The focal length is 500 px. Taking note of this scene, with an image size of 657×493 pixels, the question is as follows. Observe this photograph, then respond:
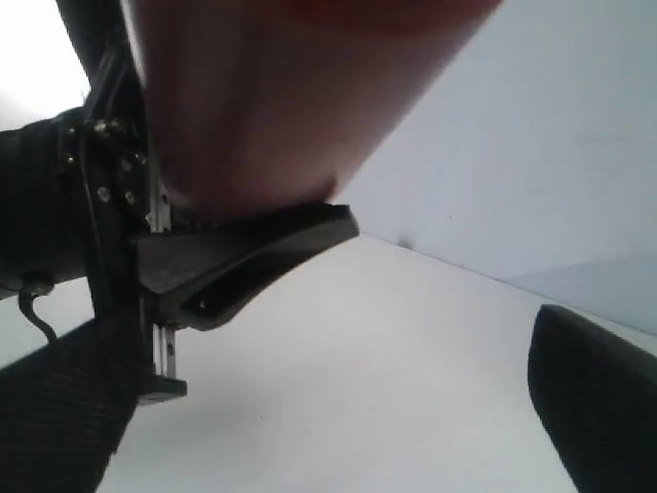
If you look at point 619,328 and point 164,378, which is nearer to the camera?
point 164,378

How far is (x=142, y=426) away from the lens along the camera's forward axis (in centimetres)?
10.0

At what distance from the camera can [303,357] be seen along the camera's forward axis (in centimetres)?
45.3

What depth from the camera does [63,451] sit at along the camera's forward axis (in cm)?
7.2

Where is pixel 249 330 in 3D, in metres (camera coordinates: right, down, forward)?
(-0.080, 0.107, 0.521)

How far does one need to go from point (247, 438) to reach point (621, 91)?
1.163ft

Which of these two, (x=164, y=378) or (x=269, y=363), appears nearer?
(x=164, y=378)

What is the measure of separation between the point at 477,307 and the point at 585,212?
5.21 inches

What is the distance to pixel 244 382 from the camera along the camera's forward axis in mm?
432

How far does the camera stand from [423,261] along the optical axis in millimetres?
616

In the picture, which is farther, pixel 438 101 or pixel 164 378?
pixel 438 101

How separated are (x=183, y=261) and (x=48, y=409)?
0.071 metres

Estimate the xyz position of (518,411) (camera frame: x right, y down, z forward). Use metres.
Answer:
(0.040, 0.038, 0.106)

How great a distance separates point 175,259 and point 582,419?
0.105 m

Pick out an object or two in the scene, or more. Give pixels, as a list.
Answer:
- reddish mass (267, 92)

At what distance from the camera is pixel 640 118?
1.145 feet

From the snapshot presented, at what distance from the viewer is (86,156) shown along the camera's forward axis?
15.5 centimetres

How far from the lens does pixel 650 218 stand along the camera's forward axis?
1.215 feet
